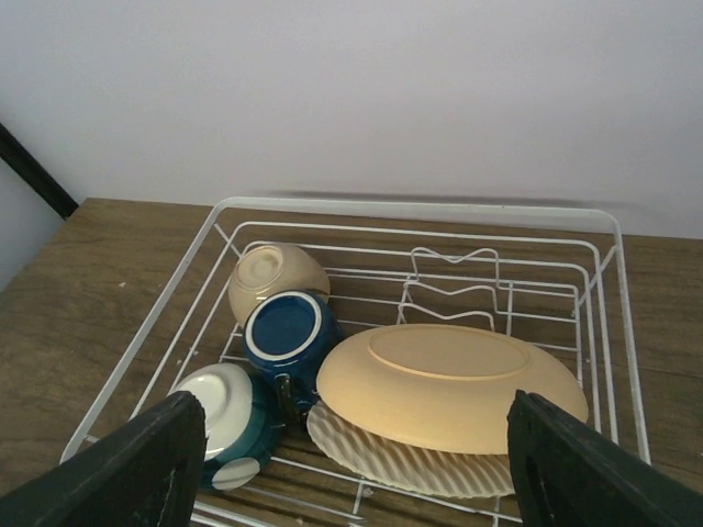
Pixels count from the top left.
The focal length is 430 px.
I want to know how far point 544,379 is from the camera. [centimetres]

I'd estimate 28.4 centimetres.

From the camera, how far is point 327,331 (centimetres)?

Estimated at 37.4 centimetres.

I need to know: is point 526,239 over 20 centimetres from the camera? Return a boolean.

true

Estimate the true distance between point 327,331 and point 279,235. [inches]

Close to 10.2 inches.

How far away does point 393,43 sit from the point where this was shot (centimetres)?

Point 393,43 sits about 38.7 centimetres away.

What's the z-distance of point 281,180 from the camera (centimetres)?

That's 58.4 centimetres.

